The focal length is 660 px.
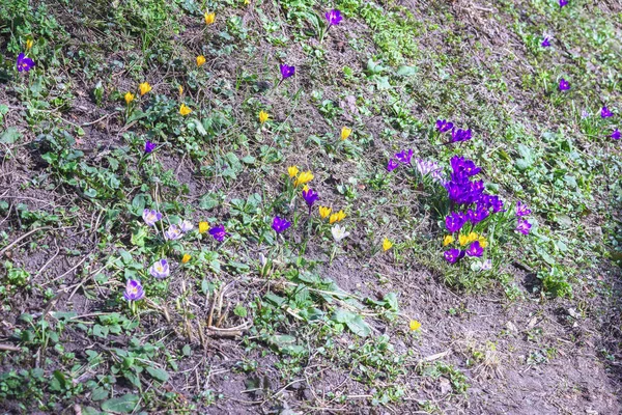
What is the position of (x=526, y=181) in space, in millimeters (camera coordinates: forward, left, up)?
(4562, -1482, 182)

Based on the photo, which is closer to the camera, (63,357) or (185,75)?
(63,357)

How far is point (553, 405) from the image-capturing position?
10.7 feet

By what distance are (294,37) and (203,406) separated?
109 inches

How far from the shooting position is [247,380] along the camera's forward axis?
274 centimetres

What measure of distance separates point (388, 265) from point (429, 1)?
9.22ft

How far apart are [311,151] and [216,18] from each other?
116 cm

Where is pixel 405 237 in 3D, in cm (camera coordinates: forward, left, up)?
(374, -54, -17)

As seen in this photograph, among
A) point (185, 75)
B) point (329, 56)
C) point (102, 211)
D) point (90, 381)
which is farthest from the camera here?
point (329, 56)

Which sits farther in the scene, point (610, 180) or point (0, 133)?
point (610, 180)

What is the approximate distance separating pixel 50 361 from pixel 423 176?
2394 mm

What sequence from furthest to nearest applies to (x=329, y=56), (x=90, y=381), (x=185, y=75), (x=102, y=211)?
(x=329, y=56), (x=185, y=75), (x=102, y=211), (x=90, y=381)

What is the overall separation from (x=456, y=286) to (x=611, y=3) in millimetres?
4907

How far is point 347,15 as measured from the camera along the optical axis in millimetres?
4887

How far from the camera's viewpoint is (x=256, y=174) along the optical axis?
3.65m

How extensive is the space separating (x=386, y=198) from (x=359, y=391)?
52.7 inches

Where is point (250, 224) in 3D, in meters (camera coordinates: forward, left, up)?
(3.41, 0.31, -0.09)

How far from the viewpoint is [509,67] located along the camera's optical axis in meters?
5.42

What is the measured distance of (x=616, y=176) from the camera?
5.00 meters

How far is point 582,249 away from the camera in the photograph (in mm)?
4305

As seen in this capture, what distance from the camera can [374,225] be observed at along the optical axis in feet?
12.2

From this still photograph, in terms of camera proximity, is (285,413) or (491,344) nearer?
(285,413)

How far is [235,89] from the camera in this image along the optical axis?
3.98m
